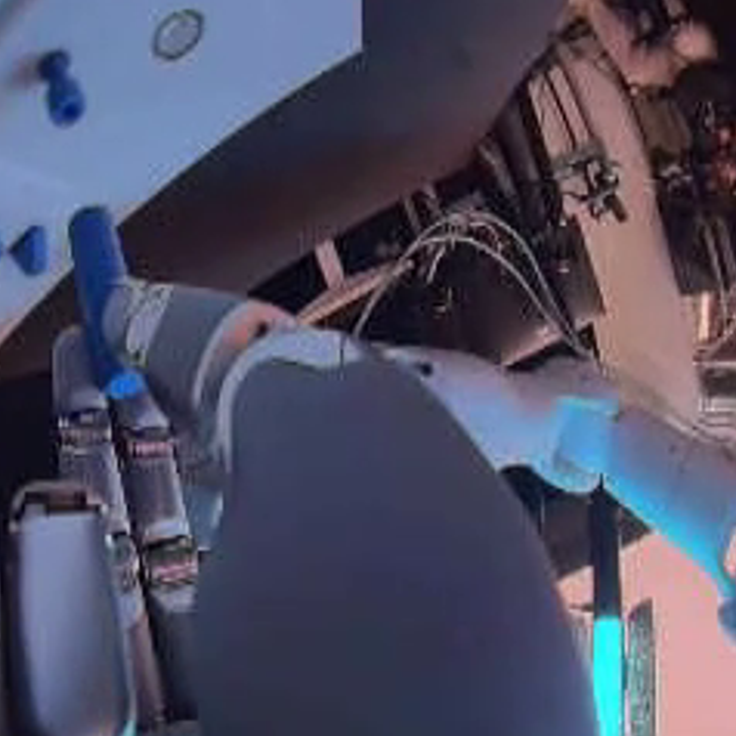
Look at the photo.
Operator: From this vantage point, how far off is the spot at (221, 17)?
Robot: 152 mm
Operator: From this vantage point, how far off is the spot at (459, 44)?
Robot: 294 mm
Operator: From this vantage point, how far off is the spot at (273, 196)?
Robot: 382 mm
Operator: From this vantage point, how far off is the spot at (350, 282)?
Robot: 1606 mm
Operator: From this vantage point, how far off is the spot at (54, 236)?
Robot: 197 mm
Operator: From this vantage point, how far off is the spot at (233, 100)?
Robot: 212 mm
